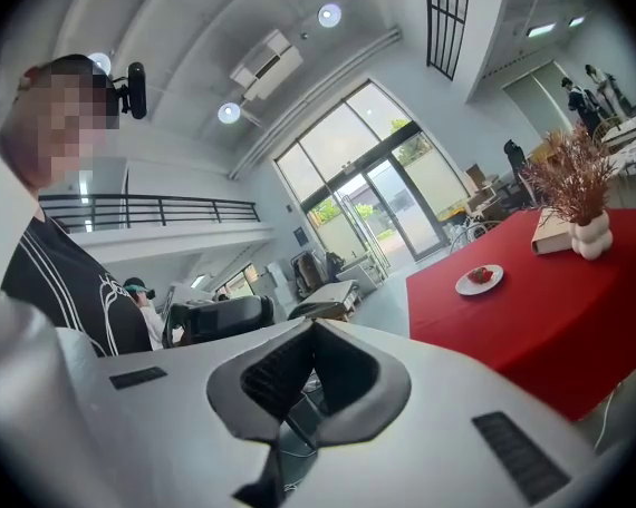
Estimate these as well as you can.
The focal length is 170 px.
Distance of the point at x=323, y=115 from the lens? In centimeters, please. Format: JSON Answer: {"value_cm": 369.3}
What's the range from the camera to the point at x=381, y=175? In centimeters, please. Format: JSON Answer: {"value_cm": 350.9}
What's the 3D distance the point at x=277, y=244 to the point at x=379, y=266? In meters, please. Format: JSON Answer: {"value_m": 2.791}
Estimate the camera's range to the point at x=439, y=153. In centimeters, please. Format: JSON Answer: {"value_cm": 285.1}
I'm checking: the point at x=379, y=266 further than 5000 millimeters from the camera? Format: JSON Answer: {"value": false}
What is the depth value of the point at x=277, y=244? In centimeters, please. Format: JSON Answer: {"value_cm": 465.4}
